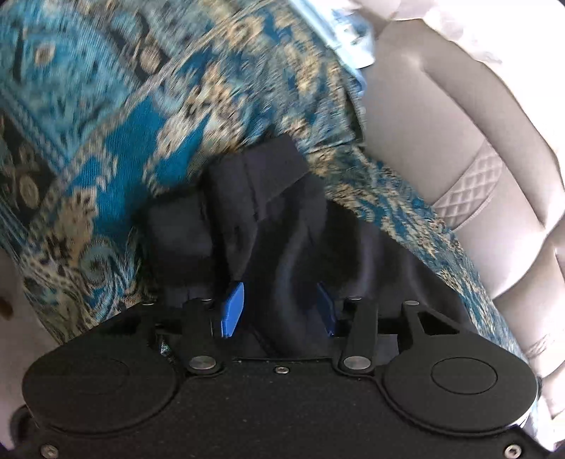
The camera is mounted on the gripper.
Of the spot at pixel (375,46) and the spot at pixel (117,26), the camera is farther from the spot at pixel (375,46).
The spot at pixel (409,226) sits 39.4 centimeters from the camera.
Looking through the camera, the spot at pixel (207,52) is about 15.5 centimeters away.
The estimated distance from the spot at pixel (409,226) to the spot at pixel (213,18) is 39.0 centimeters.
